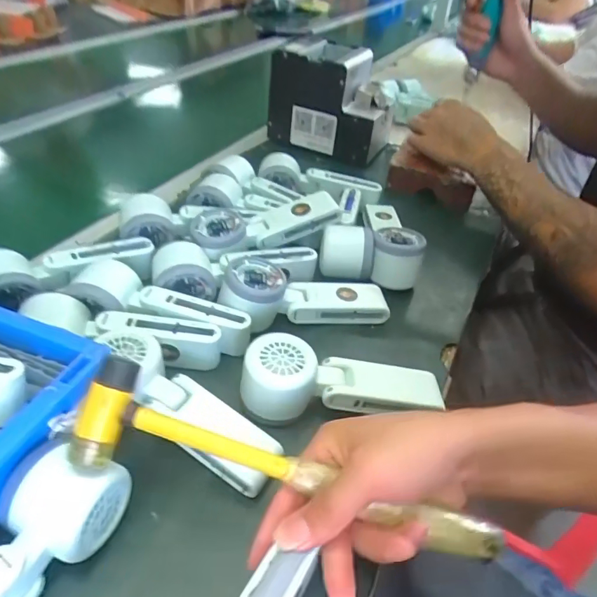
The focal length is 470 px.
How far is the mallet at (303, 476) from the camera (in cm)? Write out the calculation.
Opposite edges: (72, 431), (502, 533)
Physical size ≈ 26.5 cm
Size in pixels = sqrt((502 - 72)^2 + (533 - 431)^2) = 442 px
Depth = focal length * physical size / size in pixels = 470 * 26.5 / 442 = 28.2 cm
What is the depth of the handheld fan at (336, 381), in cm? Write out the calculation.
Opposite edges: (240, 379), (436, 379)
Physical size ≈ 16.1 cm
Size in pixels = 436 - 240 = 196 px
Depth = focal length * physical size / size in pixels = 470 * 16.1 / 196 = 38.6 cm
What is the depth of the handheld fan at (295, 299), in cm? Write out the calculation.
Opposite edges: (221, 282), (386, 320)
Physical size ≈ 16.9 cm
Size in pixels = sqrt((386 - 221)^2 + (320 - 282)^2) = 169 px
Depth = focal length * physical size / size in pixels = 470 * 16.9 / 169 = 47.0 cm
